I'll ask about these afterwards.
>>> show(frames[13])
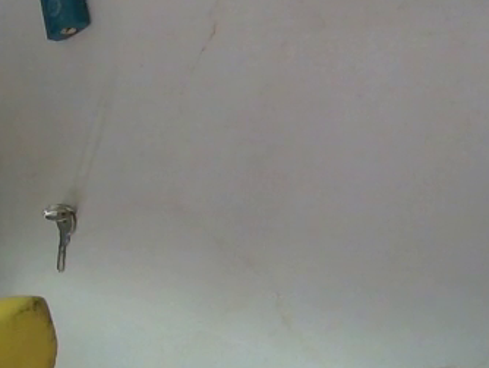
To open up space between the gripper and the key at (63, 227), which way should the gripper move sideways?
right
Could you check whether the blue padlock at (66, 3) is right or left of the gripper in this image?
left
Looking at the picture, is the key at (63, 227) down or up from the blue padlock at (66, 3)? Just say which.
down
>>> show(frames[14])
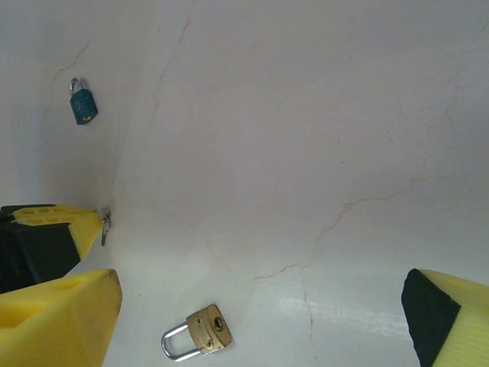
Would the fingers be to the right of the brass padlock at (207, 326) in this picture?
yep
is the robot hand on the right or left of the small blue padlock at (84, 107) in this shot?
right
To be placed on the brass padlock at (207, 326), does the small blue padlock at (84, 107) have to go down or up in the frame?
down
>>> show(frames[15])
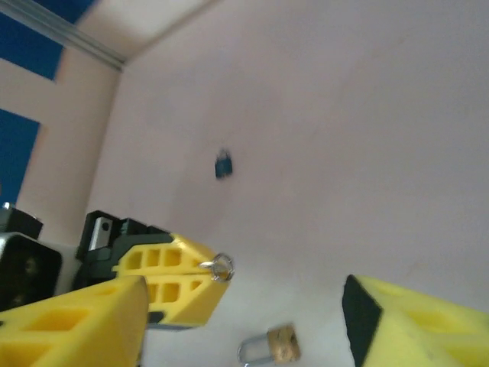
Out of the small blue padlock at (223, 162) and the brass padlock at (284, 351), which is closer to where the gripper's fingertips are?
brass padlock
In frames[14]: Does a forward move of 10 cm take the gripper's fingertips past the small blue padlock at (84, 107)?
nope
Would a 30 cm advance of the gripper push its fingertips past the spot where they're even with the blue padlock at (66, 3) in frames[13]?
yep
